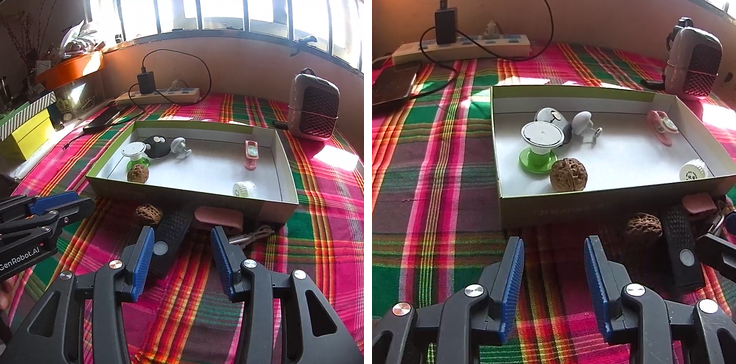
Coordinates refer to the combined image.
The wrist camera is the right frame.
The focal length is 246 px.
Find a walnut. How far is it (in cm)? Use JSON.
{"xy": [568, 175], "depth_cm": 17.8}
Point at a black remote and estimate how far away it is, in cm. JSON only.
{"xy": [682, 248], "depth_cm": 14.9}
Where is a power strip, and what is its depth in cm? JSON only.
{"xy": [461, 48], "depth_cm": 35.7}
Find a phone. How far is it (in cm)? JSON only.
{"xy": [390, 88], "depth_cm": 26.3}
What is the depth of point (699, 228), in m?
0.190
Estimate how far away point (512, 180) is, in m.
0.196
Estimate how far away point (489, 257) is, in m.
0.152
